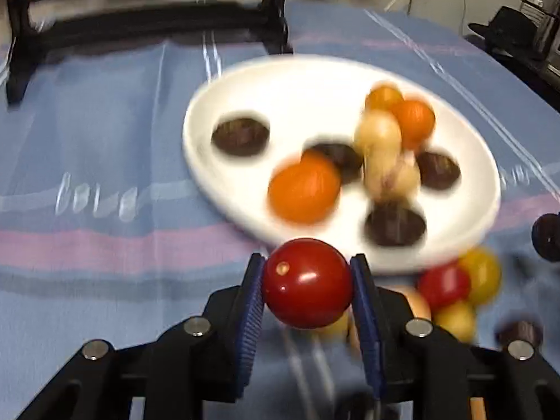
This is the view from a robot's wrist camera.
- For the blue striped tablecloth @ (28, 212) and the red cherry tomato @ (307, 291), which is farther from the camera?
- the blue striped tablecloth
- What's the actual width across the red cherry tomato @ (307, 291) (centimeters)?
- 2.9 centimeters
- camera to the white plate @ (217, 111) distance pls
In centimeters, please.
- 27.6 centimeters
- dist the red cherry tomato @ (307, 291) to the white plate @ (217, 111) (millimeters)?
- 209 millimeters
